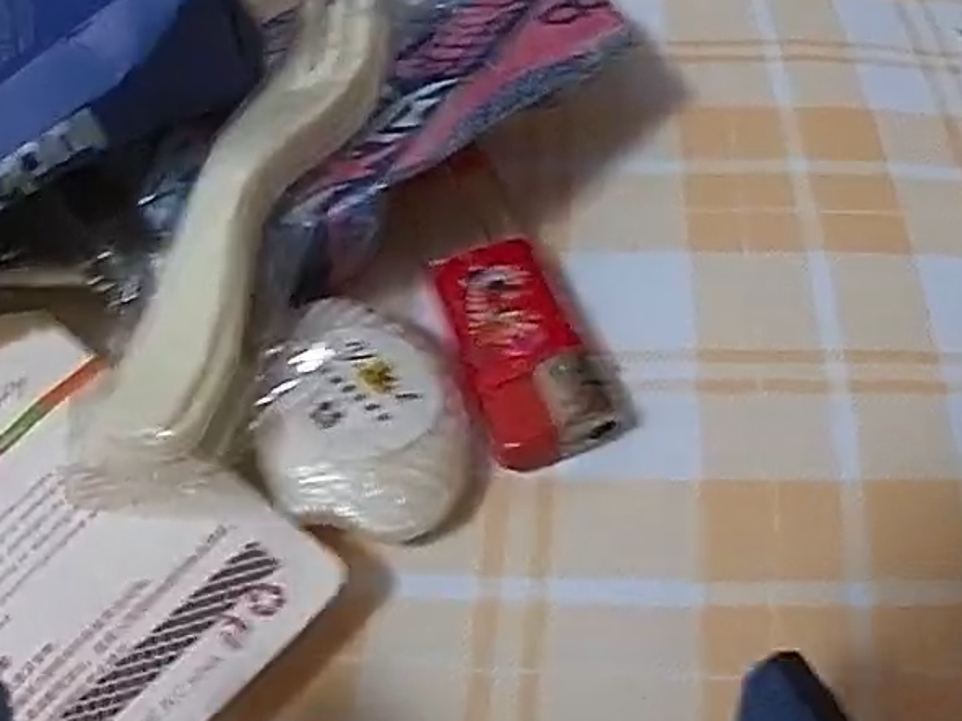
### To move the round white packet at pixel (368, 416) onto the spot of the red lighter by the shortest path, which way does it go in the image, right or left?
Right

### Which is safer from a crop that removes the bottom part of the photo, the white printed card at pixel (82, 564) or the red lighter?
The red lighter

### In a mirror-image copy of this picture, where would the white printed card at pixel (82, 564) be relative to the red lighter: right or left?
Right

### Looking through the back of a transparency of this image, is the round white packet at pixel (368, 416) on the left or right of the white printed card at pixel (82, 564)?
Left

